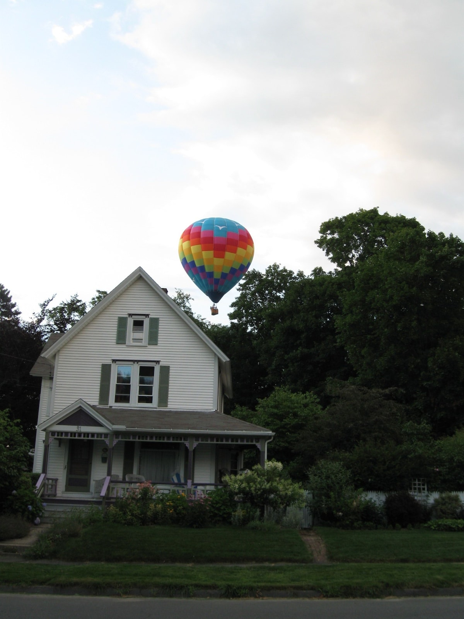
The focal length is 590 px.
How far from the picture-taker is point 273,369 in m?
48.6

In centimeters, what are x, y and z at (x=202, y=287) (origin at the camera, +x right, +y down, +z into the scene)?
(-170, -126, 3403)

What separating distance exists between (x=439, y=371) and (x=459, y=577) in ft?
74.8

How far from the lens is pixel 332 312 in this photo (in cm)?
4731

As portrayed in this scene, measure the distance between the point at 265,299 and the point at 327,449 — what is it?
30.2 m

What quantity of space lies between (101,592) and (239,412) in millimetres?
25086

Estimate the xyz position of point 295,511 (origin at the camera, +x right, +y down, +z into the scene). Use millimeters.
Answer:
(2074, 6537, 19172)

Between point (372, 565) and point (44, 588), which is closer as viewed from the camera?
point (44, 588)

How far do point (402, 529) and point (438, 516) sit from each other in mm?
1890

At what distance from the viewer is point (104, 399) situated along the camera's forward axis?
2548 cm

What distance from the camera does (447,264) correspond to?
3528cm

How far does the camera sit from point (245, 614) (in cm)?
981

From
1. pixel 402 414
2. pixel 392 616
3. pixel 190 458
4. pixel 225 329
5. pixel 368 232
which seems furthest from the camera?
pixel 225 329

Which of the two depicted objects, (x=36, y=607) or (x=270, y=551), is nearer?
(x=36, y=607)

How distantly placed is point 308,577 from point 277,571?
40.3 inches

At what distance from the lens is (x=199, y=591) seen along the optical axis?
11.4 m

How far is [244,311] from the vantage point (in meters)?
53.8

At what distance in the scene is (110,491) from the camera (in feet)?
68.4

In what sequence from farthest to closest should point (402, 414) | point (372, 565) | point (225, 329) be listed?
point (225, 329) → point (402, 414) → point (372, 565)

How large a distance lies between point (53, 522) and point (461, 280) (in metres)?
27.2

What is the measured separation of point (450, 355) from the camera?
110 ft

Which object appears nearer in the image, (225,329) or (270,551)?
(270,551)

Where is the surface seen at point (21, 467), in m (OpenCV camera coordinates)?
(-6.91, 5.19, 19.42)
